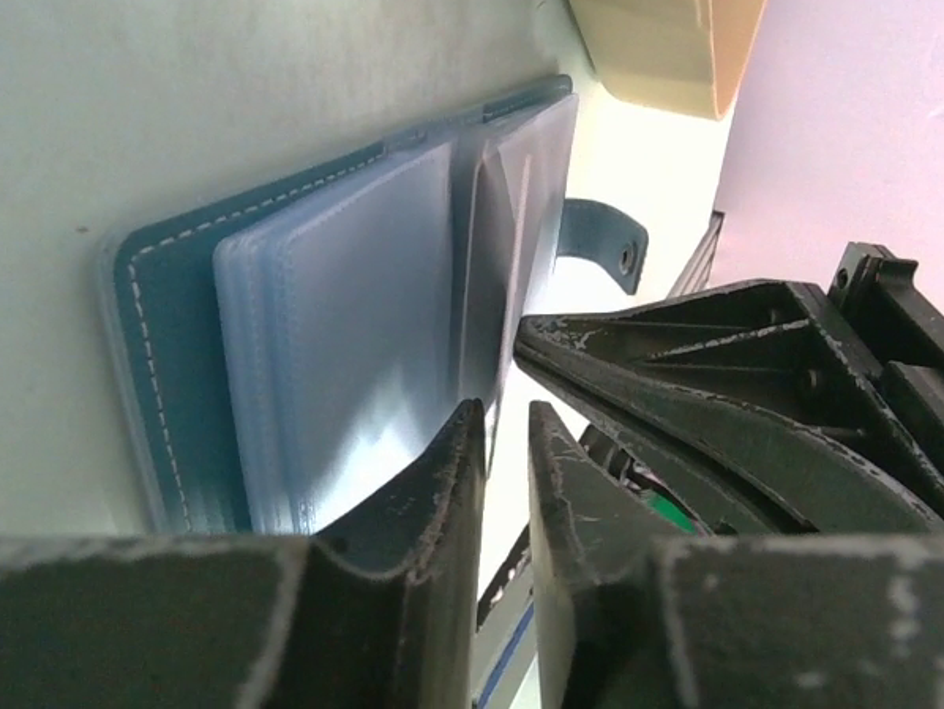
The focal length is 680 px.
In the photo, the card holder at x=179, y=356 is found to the left of the gripper.
